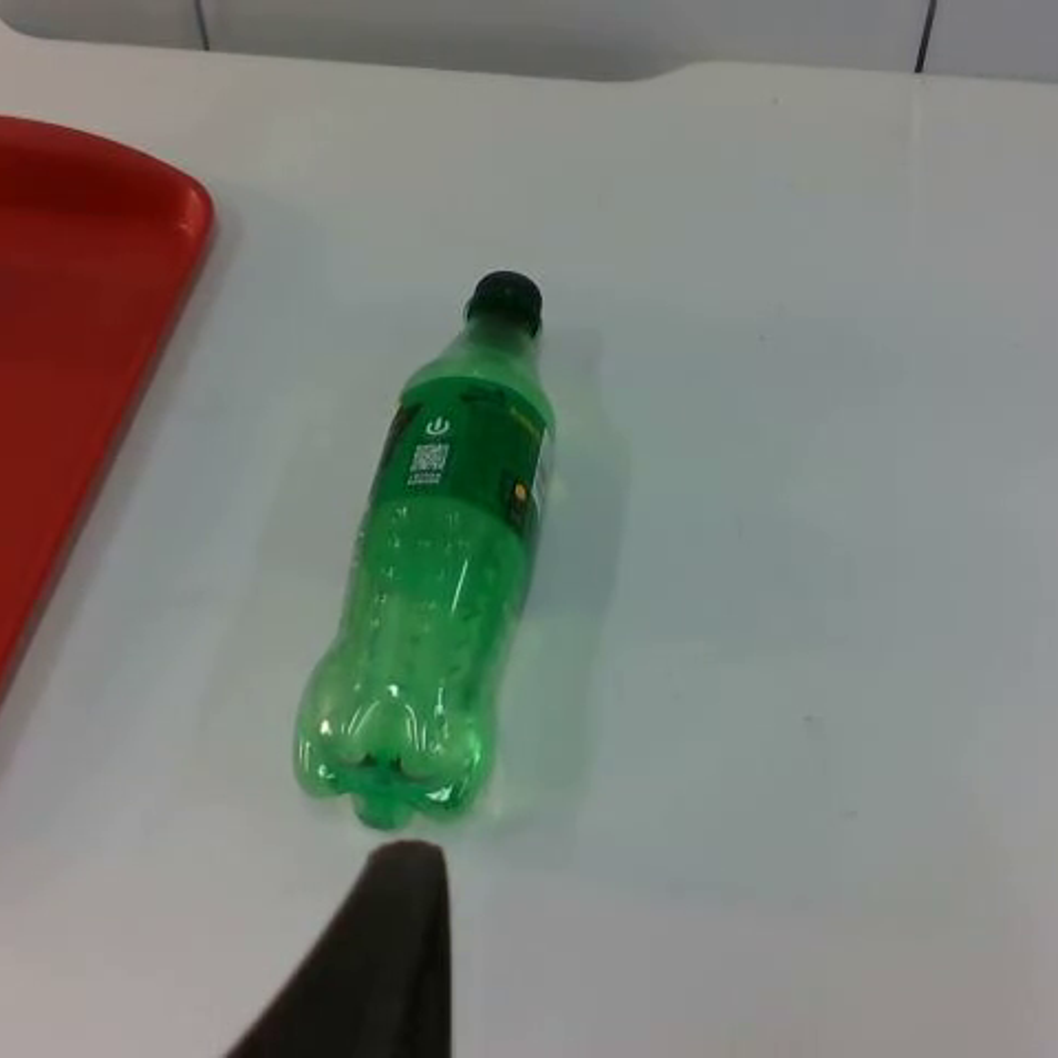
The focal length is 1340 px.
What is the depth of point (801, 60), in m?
0.734
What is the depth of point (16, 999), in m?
0.403
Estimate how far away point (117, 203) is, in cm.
64.6
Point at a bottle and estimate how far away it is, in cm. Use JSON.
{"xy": [393, 732], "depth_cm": 40.9}
